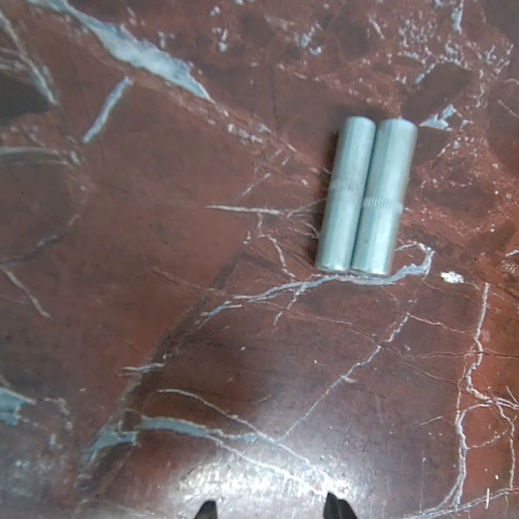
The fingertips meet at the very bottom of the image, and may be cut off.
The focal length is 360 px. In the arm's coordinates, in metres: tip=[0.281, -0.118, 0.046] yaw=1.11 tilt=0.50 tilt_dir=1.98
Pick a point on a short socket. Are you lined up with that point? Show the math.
Short socket: pixel (343, 205)
Going straight down, the gripper lands at: (243, 457)
Gap right in the image ≈ 0.032 m
Gap up in the image ≈ 0.082 m
Image right, in the arm's axes = (cos(yaw), sin(yaw)) = (cos(1.11), sin(1.11)) = (0.445, 0.896)
Image up, in the arm's axes = (-sin(yaw), cos(yaw)) = (-0.896, 0.445)
Move = gap right × image right + gap up × image up = 0.032 × (0.445, 0.896) + 0.082 × (-0.896, 0.445) = (-0.059, 0.065) m
Goal = tip + move = (0.281, -0.118) + (-0.059, 0.065) = (0.222, -0.053) m
Length of the move = √((-0.059)² + 0.065²) = 0.088 m
Lined up (within 0.02 m)? 0.088 ≥ 0.02, so no
